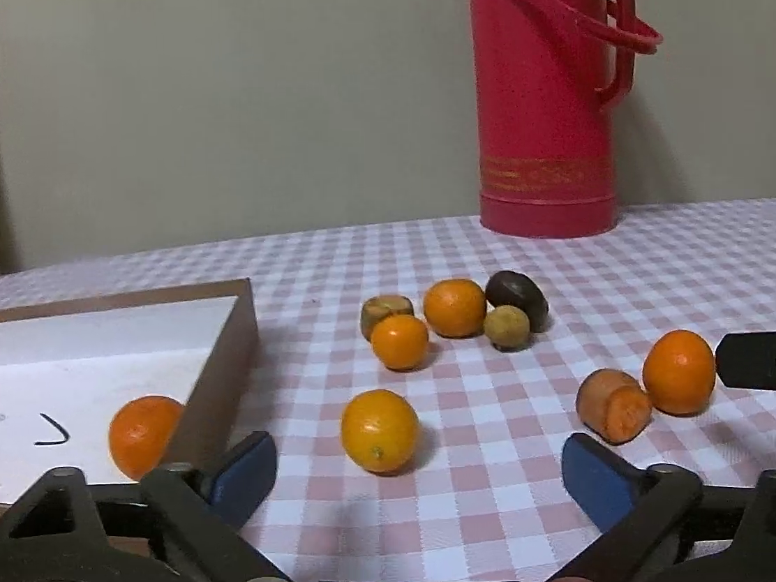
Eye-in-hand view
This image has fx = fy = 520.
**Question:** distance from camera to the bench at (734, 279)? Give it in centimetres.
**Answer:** 36.8

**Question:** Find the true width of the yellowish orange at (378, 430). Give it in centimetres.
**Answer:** 3.3

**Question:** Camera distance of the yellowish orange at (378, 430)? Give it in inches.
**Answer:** 7.8

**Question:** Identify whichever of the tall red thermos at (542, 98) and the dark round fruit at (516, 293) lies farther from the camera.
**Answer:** tall red thermos

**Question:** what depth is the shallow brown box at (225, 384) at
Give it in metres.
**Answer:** 0.239

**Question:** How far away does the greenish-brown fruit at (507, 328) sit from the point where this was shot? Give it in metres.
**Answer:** 0.287

